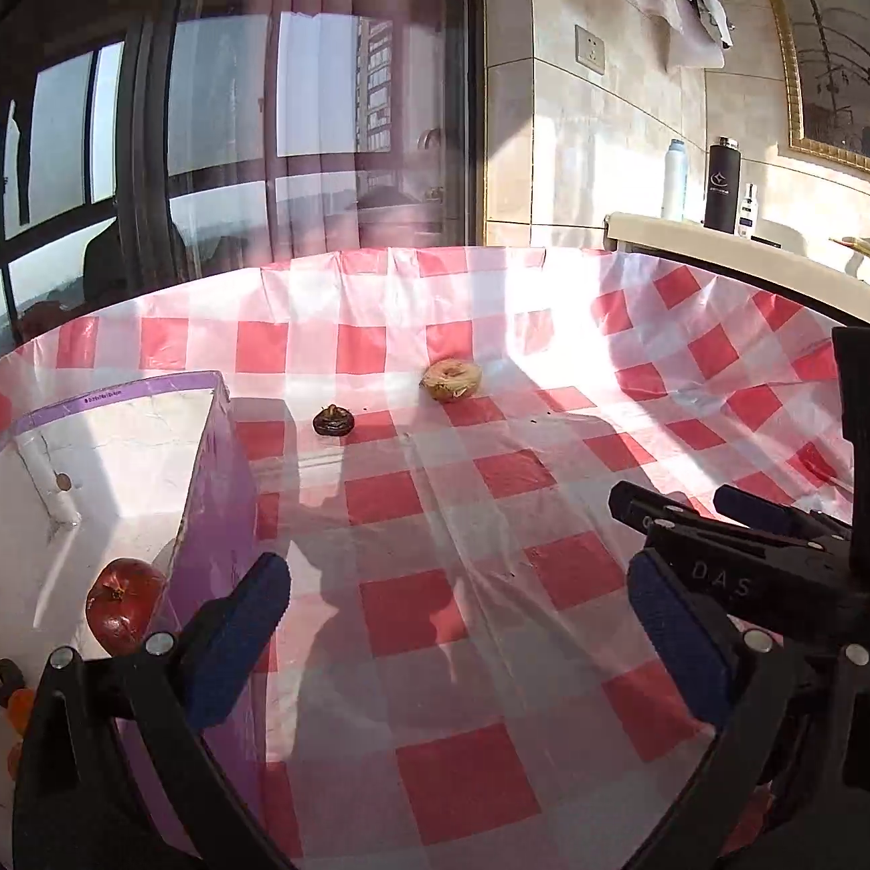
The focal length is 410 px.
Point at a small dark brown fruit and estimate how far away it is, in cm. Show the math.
Location: (335, 421)
Endpoints: (313, 419), (355, 422)
Apparent size = √((355 - 313)² + (422 - 419)²) = 42 px
True size ≈ 4.2 cm
Distance from the camera = focal length · true size / apparent size = 410 · 4.2 / 42 = 41.0 cm
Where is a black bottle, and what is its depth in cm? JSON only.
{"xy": [723, 184], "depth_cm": 53.4}
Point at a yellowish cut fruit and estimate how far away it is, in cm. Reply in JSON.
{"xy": [450, 380], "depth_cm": 43.6}
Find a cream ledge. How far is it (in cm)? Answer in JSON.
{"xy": [714, 239], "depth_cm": 52.4}
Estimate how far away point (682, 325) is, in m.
0.471
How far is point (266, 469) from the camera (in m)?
0.350
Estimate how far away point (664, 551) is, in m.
0.130
